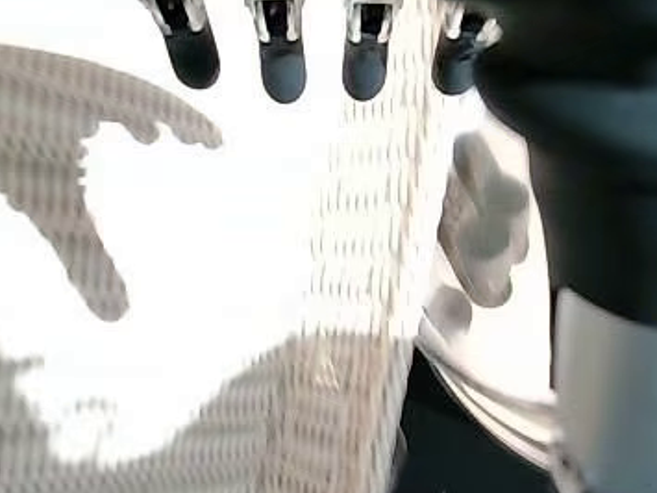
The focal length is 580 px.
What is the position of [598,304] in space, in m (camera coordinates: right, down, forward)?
(0.032, 0.007, 0.072)

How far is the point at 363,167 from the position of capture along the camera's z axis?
0.267 m

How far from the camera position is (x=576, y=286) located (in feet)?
0.240

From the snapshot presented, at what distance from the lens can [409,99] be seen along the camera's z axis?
25.2 centimetres

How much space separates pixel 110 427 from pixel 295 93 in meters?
0.152

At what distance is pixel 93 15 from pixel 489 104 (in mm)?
179

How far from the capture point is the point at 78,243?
20.8 centimetres

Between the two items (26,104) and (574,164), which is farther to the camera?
(26,104)

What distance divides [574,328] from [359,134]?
202 millimetres

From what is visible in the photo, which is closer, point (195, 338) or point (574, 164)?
point (574, 164)

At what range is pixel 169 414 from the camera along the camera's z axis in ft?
0.799

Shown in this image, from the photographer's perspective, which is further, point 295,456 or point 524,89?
point 295,456

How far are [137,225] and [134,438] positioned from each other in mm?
88

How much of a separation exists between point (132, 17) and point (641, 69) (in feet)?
0.652

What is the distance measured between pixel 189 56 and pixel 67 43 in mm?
82

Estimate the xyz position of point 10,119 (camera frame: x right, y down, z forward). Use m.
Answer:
(-0.104, -0.041, 0.183)

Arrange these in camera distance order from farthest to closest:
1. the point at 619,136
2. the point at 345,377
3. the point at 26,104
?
the point at 345,377
the point at 26,104
the point at 619,136

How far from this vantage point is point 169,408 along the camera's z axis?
243 millimetres

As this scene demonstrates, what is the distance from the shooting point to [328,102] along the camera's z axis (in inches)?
11.11

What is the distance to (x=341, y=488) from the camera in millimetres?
253

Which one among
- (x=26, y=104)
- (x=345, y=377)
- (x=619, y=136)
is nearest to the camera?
(x=619, y=136)

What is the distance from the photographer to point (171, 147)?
0.231 metres

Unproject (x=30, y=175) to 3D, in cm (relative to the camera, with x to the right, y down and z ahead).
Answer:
(-10.1, -2.4, 19.1)
